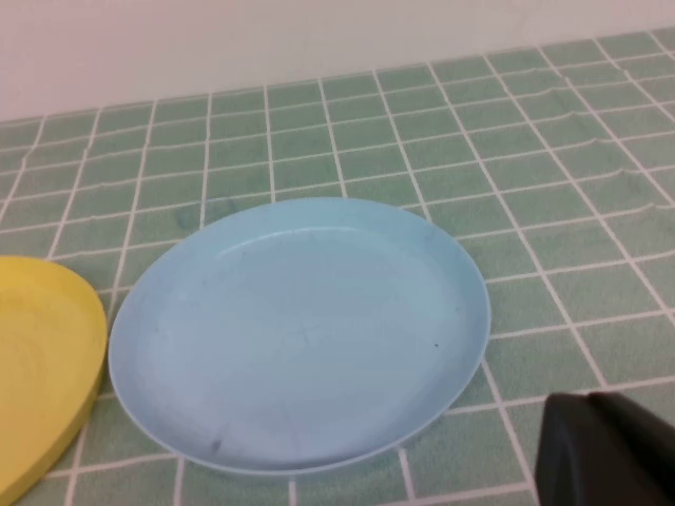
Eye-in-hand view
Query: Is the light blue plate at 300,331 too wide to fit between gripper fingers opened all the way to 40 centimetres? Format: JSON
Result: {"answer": false}
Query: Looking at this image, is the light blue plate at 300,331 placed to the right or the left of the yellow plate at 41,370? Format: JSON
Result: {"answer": "right"}
